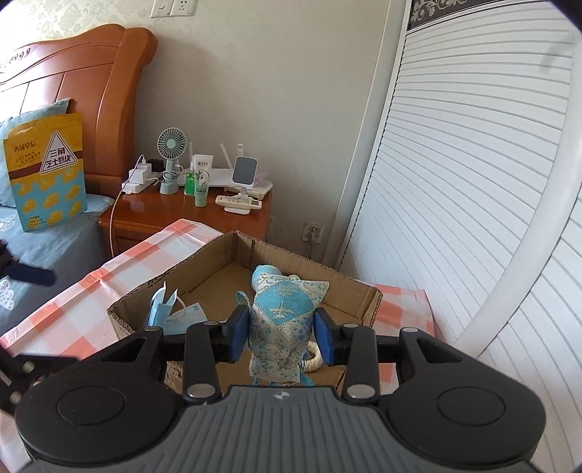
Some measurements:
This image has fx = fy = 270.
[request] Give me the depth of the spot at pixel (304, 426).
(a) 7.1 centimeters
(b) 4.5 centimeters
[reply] b
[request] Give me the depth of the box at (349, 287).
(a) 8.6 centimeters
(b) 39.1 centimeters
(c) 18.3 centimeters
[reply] b
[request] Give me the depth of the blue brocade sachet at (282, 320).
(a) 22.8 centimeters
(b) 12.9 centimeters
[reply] b
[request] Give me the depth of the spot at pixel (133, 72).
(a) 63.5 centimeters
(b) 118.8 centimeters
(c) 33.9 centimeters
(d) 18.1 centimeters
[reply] a
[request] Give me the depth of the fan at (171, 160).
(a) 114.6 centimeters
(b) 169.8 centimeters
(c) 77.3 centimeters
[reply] c
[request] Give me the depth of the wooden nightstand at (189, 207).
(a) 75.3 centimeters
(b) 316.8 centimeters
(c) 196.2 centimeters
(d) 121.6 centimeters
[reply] a
